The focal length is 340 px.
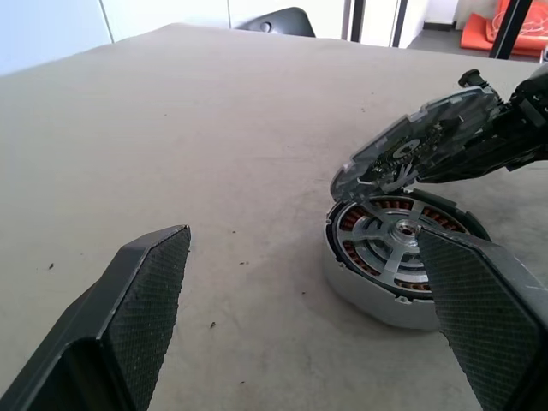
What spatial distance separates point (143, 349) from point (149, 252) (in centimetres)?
2.1

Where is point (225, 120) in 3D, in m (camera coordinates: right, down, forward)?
(-0.050, -0.091, 0.349)

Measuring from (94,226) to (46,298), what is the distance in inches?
2.24

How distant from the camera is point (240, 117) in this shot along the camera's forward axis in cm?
35.2

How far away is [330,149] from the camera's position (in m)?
0.29

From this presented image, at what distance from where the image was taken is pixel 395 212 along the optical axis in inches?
7.40

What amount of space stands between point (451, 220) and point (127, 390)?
0.543 ft

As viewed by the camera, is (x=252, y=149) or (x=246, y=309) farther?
(x=252, y=149)

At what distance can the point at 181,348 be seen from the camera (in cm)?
15.2

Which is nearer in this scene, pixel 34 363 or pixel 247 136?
pixel 34 363

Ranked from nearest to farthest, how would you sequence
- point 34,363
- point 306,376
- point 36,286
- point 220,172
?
point 34,363 < point 306,376 < point 36,286 < point 220,172

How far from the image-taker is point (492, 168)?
0.21 metres

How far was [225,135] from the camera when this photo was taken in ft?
1.05

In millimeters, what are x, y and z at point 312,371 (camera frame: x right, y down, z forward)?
(17, 71, 144)

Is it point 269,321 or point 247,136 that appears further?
point 247,136

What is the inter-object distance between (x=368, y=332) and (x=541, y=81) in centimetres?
16.3

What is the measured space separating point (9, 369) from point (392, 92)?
1.354ft

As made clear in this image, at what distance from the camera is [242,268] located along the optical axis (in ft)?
0.63

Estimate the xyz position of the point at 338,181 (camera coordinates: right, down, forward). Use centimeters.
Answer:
(3.4, -1.4, 17.8)

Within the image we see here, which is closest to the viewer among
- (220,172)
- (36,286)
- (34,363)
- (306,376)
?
(34,363)

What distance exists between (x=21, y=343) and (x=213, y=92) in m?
0.34

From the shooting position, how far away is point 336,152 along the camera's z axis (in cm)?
28.9

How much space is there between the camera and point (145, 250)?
0.249ft
